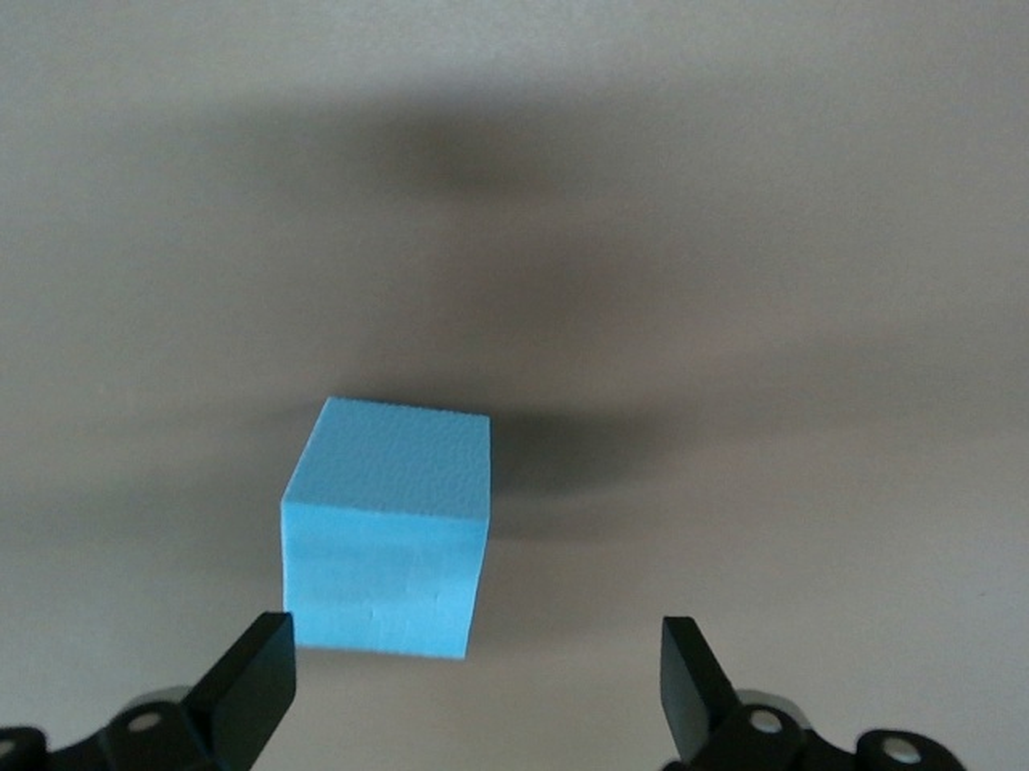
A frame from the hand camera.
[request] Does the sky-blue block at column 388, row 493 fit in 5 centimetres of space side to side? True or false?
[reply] False
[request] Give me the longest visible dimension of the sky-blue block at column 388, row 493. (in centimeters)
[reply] Approx. 8.5 centimetres
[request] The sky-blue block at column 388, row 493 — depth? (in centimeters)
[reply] Approx. 19.3 centimetres
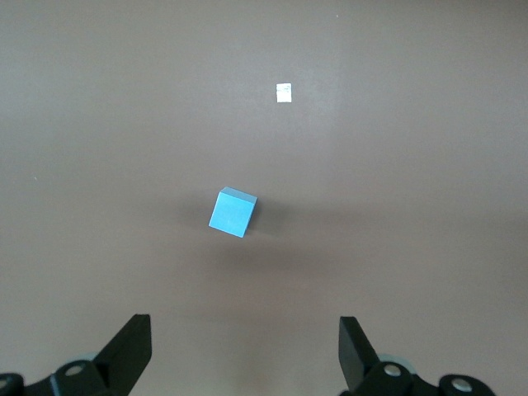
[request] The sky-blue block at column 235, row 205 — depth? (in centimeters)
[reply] Approx. 51.3 centimetres
